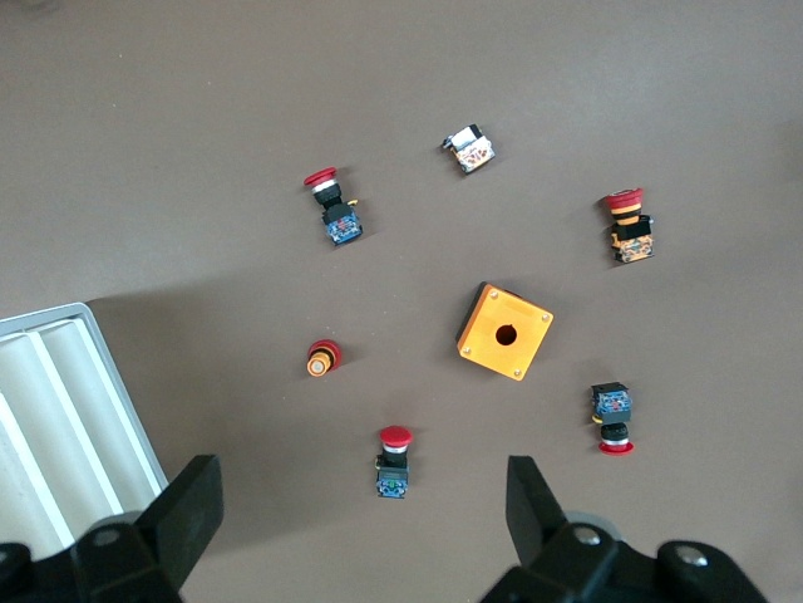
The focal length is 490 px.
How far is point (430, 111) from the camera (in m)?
0.518
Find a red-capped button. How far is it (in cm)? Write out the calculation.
Location: (394, 436)
Opposite edges: (380, 437), (412, 437)
Apparent span = 412 - 380 = 32 px
Real span ≈ 3.6 cm
Depth = focal length × real span / apparent span = 490 × 3.6 / 32 = 55.1 cm
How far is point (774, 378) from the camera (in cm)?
56.5
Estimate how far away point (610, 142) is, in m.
0.521
